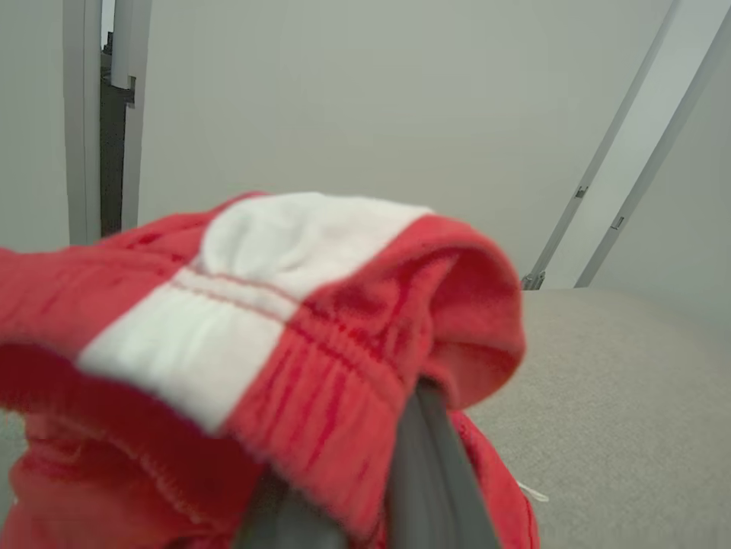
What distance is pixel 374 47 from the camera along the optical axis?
21.02 inches

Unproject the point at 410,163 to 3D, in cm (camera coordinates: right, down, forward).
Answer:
(8.1, -20.4, 68.5)

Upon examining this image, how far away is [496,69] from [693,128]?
49.1cm

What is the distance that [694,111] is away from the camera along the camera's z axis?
0.771 meters

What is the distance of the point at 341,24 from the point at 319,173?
0.683ft

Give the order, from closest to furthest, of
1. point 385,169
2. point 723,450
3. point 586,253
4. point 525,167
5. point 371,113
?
point 723,450, point 371,113, point 385,169, point 525,167, point 586,253

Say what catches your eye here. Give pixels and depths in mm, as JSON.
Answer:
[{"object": "wall", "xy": [343, 100], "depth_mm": 553}]

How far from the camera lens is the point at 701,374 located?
46.1 centimetres

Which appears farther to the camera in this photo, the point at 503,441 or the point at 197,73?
the point at 197,73

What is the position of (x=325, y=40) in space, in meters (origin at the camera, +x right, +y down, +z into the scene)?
(-0.054, -0.314, 0.494)

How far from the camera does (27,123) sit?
38.1 cm

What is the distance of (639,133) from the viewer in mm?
905

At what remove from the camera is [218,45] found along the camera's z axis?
17.13 inches

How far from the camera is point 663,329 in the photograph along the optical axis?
56.3 centimetres

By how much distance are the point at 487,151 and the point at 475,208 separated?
5.32 inches

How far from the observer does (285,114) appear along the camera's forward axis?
52.1 cm

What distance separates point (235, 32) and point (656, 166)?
93.7 centimetres
